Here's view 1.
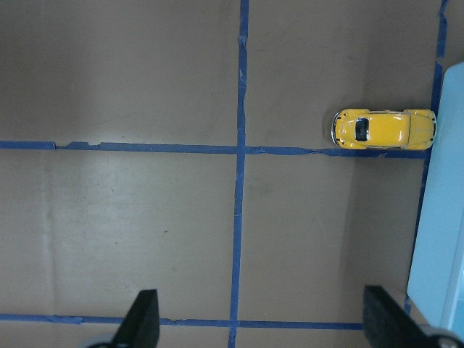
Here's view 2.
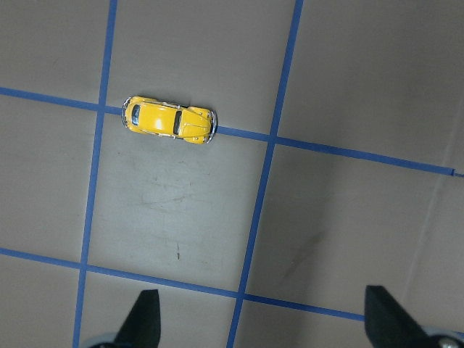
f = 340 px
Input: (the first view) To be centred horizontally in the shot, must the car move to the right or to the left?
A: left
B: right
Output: A
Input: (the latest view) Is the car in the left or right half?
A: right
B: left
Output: B
